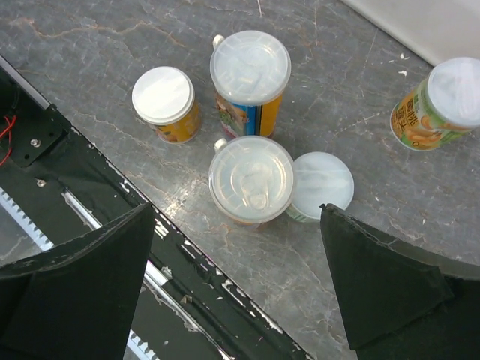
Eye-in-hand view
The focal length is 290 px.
The straight-line distance between the gripper tips and the translucent pale lid seen at (x=250, y=65) is 14.1 centimetres.
Laterally, the pale-lidded round can seen at (x=163, y=101) lies away from the gripper tips by 7.7 centimetres to the left.
The forward distance from the fingertips along the gripper's pointing direction to the pale-lidded round can seen at (x=163, y=101) is 17.7 centimetres.
